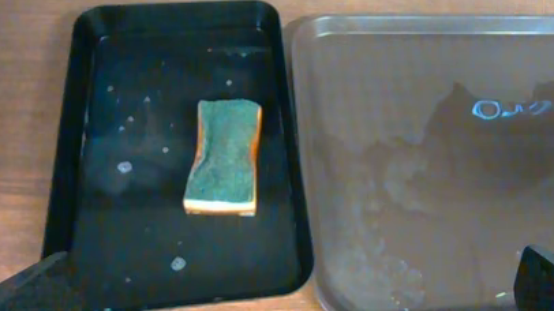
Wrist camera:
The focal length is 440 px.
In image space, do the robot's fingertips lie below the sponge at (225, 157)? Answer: yep
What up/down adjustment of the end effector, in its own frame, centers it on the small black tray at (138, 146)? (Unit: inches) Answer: down by 4.6
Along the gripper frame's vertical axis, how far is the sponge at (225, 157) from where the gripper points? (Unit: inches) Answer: down by 4.4
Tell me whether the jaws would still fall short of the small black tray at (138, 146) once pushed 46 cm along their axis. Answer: nope
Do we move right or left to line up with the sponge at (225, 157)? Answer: left
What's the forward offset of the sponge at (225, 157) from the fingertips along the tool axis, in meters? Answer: 0.233
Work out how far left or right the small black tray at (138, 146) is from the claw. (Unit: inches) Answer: left by 5.5
